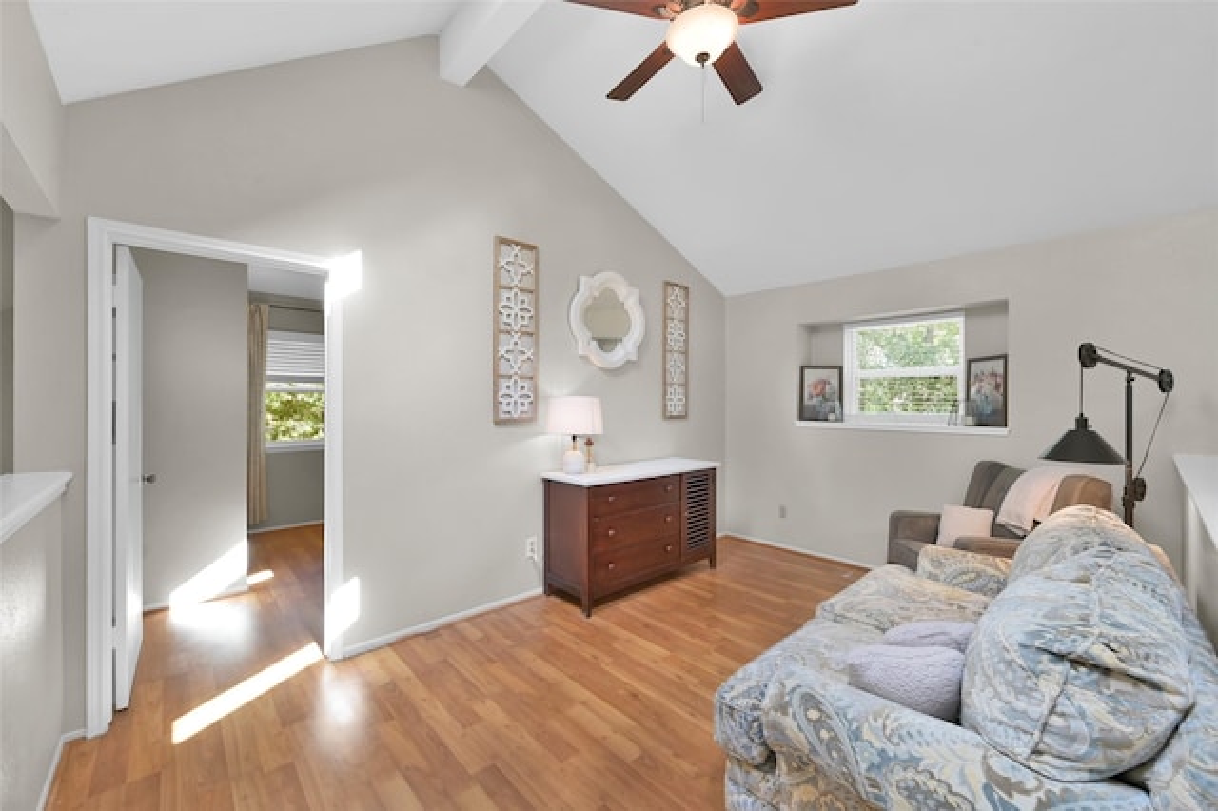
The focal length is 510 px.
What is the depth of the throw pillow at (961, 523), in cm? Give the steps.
Opposite edges: (938, 526), (992, 526)
Physical size ~ 30.0 cm
Size in the image = 992 - 938 = 54 px
Depth = focal length * physical size / size in the image = 510 * 30.0 / 54 = 283.3 cm
